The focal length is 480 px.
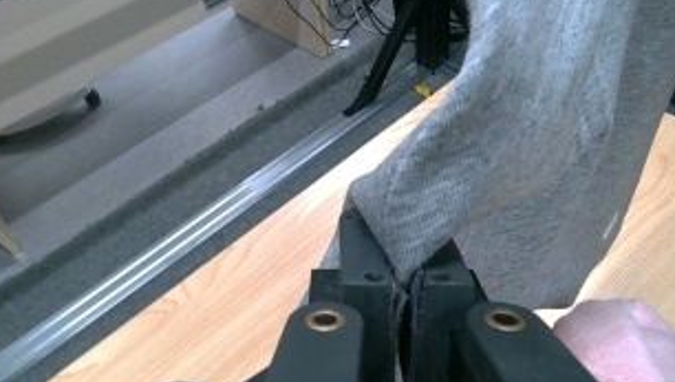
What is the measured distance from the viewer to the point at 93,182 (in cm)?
144.9

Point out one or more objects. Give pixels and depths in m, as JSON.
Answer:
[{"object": "pink beanie", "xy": [627, 343], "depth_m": 0.173}]

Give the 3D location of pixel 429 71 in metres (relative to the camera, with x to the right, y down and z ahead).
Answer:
(0.312, -0.404, 1.653)

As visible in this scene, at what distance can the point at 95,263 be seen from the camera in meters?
1.239

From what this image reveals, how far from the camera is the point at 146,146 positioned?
1.525m

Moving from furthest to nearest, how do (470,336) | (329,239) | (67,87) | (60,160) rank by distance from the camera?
(60,160) > (67,87) > (329,239) > (470,336)

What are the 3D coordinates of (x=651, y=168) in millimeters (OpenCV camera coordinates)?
(306, -21, 464)

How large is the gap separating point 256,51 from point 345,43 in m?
0.332

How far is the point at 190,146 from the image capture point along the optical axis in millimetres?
1498

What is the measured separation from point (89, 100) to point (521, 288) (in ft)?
5.989

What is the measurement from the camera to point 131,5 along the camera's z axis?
48.00 inches

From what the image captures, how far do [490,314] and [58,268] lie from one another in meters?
1.410

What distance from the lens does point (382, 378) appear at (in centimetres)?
7.9

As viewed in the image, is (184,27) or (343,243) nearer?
(343,243)

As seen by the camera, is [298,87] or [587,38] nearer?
[587,38]

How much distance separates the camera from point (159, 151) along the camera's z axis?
1.506m

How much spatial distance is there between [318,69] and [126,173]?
72.3cm

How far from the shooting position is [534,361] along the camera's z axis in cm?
6.2
